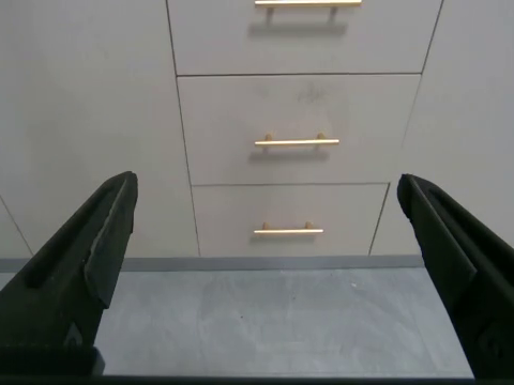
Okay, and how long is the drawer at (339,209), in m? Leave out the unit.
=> 0.405
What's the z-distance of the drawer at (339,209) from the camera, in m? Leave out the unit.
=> 0.756
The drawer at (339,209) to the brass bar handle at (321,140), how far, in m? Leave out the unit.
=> 0.188
